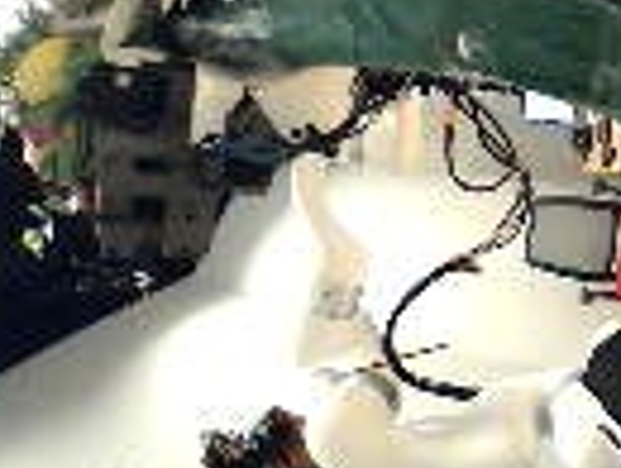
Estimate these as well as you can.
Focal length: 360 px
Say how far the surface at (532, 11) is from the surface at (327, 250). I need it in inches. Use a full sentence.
The surface at (532, 11) and the surface at (327, 250) sit about 14.2 in from each other.
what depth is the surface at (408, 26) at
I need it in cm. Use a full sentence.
The surface at (408, 26) has a depth from the camera of 10.5 cm.
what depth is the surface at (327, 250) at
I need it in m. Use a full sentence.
In camera coordinates, the surface at (327, 250) has a depth of 0.429 m.
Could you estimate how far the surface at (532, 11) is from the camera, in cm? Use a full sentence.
From where the picture was taken, the surface at (532, 11) is about 8.1 cm away.
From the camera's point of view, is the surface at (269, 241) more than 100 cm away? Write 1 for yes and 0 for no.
1
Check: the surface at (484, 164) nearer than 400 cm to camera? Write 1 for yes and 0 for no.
1
